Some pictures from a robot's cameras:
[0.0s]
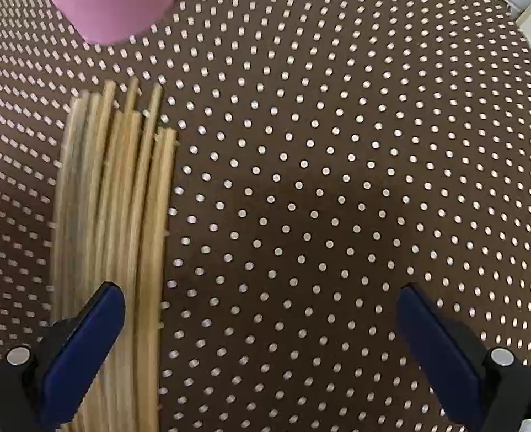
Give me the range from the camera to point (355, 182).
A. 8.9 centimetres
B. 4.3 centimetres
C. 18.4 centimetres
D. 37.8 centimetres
C. 18.4 centimetres

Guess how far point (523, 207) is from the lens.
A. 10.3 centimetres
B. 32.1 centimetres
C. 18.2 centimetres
C. 18.2 centimetres

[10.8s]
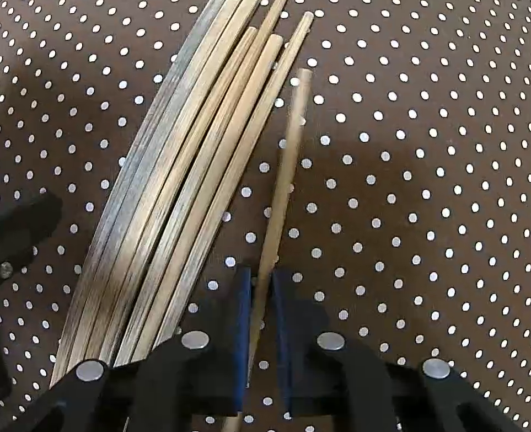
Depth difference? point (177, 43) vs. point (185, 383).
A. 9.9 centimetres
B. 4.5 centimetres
B. 4.5 centimetres

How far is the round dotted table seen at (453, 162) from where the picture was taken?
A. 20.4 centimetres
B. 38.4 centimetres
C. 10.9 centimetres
C. 10.9 centimetres

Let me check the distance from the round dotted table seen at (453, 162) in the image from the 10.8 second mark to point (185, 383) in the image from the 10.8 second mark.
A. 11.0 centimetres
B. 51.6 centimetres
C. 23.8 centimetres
A. 11.0 centimetres

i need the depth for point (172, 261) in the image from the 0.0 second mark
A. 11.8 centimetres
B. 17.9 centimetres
B. 17.9 centimetres

